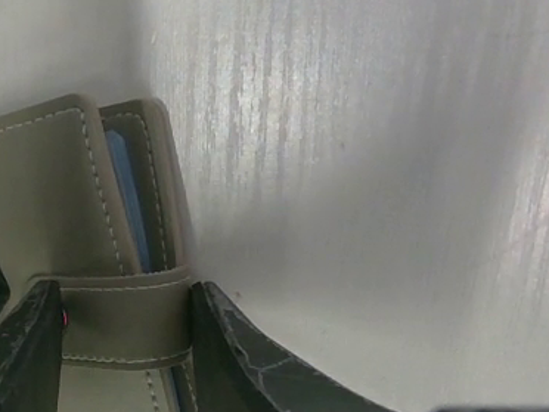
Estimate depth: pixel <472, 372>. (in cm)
14.1 cm

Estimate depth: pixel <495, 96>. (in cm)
12.8 cm

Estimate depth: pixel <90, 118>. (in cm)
13.5 cm

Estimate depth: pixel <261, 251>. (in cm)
14.8 cm

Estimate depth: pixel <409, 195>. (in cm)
13.6 cm

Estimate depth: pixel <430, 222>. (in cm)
13.7 cm

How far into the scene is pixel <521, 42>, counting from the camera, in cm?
12.5 cm

